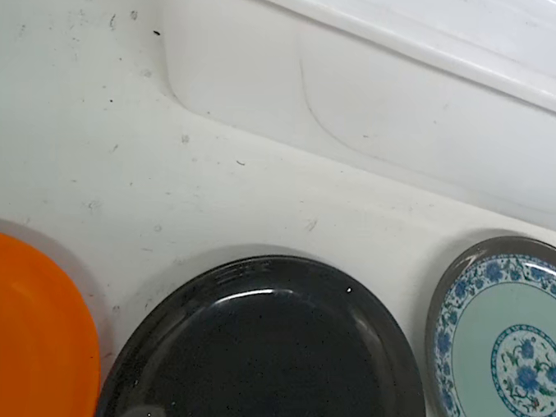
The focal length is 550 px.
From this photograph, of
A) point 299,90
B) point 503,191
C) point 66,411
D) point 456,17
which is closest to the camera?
point 66,411

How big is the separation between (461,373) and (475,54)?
0.177m

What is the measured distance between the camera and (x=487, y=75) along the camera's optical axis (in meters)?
0.235

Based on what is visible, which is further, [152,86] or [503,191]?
[152,86]

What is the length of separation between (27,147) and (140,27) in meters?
0.104

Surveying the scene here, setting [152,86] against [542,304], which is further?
[152,86]

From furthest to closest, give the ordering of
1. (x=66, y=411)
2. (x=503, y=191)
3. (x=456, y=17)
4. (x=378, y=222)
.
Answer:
(x=456, y=17), (x=378, y=222), (x=503, y=191), (x=66, y=411)

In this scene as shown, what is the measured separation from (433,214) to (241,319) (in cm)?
14.1

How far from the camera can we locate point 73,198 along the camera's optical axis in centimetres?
34.0

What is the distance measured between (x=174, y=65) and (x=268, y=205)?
0.092 metres

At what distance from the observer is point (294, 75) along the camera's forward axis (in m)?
0.293

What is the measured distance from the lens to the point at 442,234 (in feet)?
1.186

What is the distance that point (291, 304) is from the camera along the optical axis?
0.312 metres

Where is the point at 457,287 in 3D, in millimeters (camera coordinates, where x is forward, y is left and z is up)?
(335, -111, -47)

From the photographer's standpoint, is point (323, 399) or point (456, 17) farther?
point (456, 17)

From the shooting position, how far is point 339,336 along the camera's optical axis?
0.311 metres

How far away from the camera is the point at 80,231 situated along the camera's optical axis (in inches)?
13.06

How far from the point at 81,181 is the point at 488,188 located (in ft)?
0.764

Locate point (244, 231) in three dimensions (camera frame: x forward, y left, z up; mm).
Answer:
(343, 16, -11)

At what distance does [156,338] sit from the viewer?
0.297 m

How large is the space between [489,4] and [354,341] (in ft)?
1.102

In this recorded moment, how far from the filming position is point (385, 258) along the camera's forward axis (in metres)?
0.348

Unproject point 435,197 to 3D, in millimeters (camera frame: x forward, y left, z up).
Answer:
(373, -108, 6)
